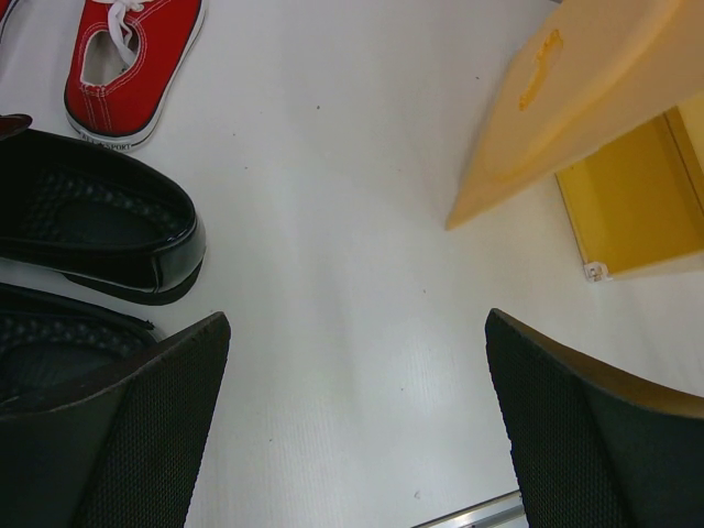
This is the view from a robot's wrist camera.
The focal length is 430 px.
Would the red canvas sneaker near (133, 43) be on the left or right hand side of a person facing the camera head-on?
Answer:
Right.
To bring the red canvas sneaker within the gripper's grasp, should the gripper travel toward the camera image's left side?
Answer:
Yes.
